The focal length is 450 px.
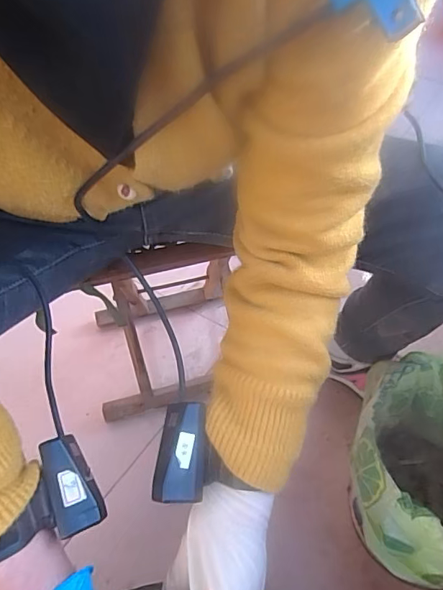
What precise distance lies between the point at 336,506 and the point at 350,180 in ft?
1.743

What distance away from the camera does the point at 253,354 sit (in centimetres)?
34.3

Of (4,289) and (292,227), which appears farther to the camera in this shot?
(4,289)

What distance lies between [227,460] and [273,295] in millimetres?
124

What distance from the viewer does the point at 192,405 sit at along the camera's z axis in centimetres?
34.4

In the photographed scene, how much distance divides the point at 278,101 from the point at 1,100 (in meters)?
0.138

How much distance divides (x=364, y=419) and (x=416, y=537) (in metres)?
0.123

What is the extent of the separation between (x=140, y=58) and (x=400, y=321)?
0.418 m

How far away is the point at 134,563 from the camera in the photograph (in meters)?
0.625

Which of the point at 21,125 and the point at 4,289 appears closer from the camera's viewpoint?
the point at 21,125

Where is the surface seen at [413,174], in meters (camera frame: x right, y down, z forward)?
(0.173, -0.108, 0.394)

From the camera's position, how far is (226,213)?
479 mm

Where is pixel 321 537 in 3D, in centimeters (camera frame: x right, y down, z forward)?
(14.0, 33.6, 63.3)

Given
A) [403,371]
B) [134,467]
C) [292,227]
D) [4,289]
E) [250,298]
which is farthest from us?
[134,467]

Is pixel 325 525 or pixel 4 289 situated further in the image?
pixel 325 525

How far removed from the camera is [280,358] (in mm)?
334

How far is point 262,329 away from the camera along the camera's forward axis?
1.121 feet

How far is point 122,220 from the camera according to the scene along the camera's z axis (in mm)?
473

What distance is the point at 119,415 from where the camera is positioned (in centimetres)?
72.8

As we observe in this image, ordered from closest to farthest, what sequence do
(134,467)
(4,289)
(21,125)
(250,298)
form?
(21,125) < (250,298) < (4,289) < (134,467)

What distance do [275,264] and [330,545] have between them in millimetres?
476

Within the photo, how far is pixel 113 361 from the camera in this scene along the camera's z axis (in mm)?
834

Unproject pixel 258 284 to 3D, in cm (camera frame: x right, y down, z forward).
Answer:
(2.9, -0.8, 34.5)
